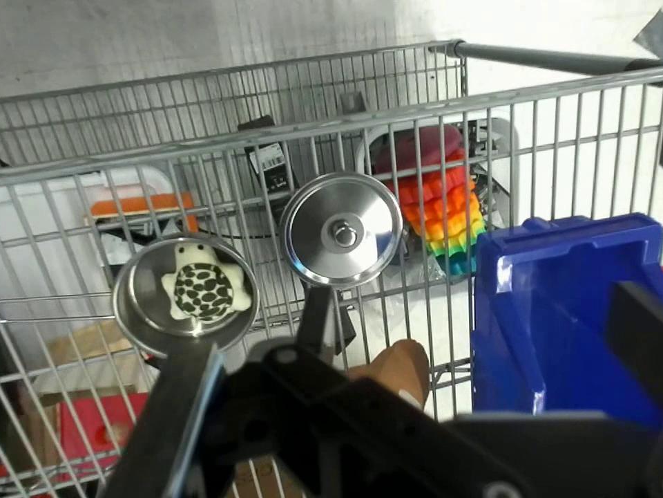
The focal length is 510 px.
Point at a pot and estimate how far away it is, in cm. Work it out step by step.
Location: (140, 297)
Edges: (112, 302), (256, 284)
Size in the image = sqrt((256 - 112)^2 + (302 - 284)^2) = 145 px
True size ≈ 10.1 cm
Distance = focal length * true size / size in the image = 510 * 10.1 / 145 = 35.5 cm
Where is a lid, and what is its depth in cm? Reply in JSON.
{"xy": [340, 231], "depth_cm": 40.7}
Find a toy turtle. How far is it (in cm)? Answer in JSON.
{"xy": [204, 287], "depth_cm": 36.1}
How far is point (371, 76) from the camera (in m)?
0.973
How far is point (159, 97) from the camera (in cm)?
92.2
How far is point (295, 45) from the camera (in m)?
0.944
